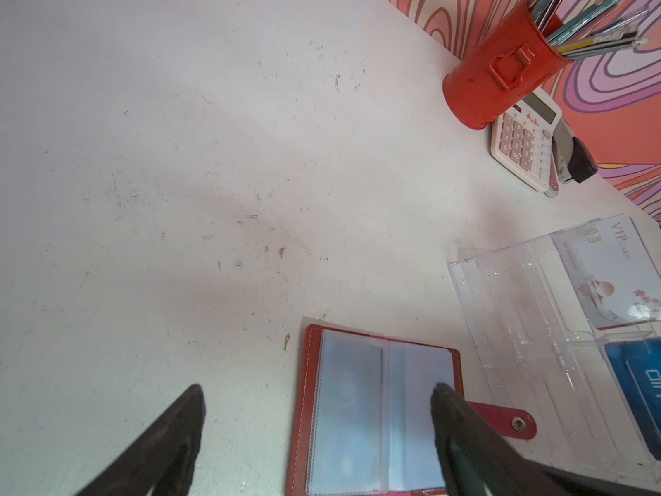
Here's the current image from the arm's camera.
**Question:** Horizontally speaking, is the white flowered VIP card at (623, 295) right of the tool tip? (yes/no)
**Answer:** yes

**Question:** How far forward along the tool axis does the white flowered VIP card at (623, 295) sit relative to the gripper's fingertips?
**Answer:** 14.1 centimeters

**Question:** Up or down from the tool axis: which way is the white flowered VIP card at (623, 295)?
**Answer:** down

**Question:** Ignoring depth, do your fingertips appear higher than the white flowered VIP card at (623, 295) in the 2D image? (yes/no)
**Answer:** no

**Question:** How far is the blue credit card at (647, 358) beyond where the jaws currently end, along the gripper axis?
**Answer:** 10.7 centimeters

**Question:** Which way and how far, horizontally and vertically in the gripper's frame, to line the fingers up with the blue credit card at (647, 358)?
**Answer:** right 28.6 centimeters / down 10.3 centimeters

